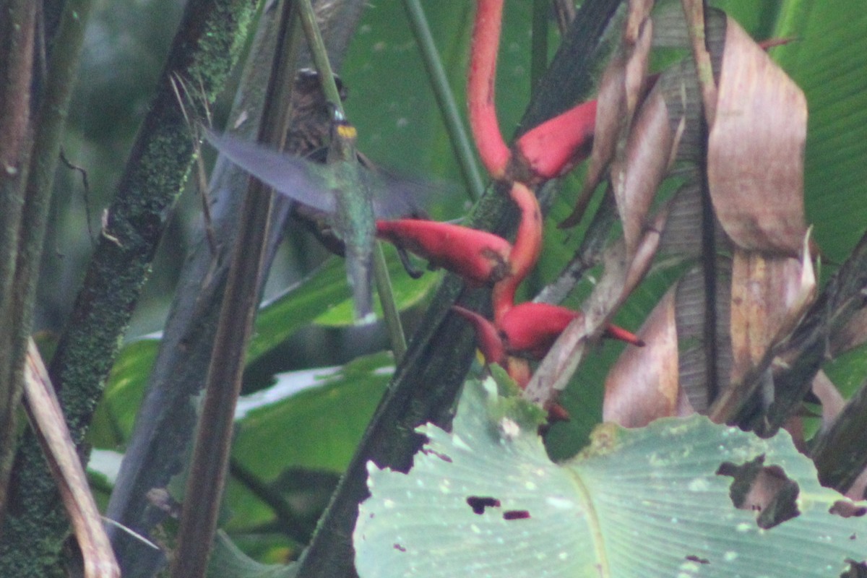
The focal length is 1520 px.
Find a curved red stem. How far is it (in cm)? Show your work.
Pixel: (519, 250)
Opposite edges: (498, 322), (532, 191)
Size in pixels = sqrt((532 - 498)**2 + (322 - 191)**2) = 135 px
Actual size ~ 7.5 cm
Depth = focal length * actual size / size in pixels = 1520 * 7.5 / 135 = 84.4 cm
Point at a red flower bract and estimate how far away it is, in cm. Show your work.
Pixel: (451, 247)
Opposite edges: (376, 225), (508, 266)
Size in pixels = sqrt((508 - 376)**2 + (266 - 225)**2) = 138 px
Actual size ~ 7.6 cm
Depth = focal length * actual size / size in pixels = 1520 * 7.6 / 138 = 83.7 cm
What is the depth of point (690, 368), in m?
0.950
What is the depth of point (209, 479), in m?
0.911
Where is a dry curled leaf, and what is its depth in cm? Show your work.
Pixel: (758, 150)
Opposite edges: (737, 23), (766, 251)
Size in pixels = sqrt((766 - 737)**2 + (251 - 23)**2) = 230 px
Actual size ~ 12.8 cm
Depth = focal length * actual size / size in pixels = 1520 * 12.8 / 230 = 84.6 cm
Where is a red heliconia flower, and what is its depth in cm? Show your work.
Pixel: (543, 329)
Opposite edges: (497, 326), (642, 342)
Size in pixels = sqrt((642 - 497)**2 + (342 - 326)**2) = 146 px
Actual size ~ 8.2 cm
Depth = focal length * actual size / size in pixels = 1520 * 8.2 / 146 = 85.4 cm
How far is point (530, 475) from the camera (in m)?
0.793
